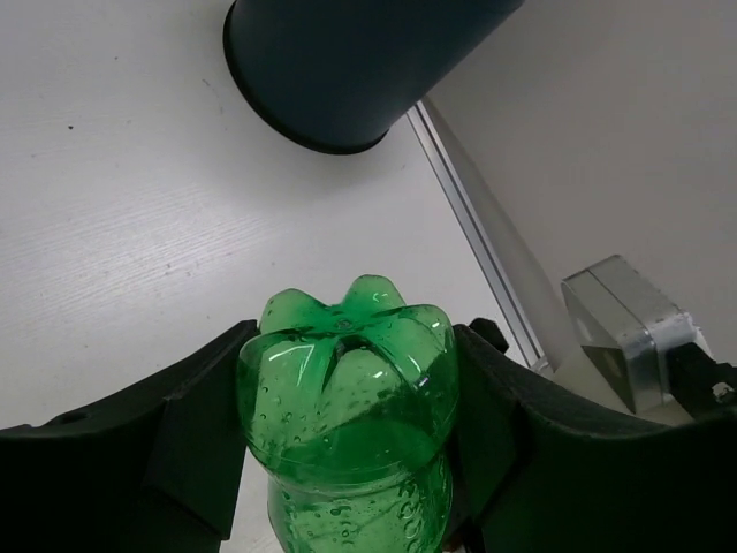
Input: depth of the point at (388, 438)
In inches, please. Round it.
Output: 5 inches
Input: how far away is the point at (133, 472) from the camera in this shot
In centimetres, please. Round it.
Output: 7 centimetres
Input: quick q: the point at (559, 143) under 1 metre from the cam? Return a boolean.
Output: True
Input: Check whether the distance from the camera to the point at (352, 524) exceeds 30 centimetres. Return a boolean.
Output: False
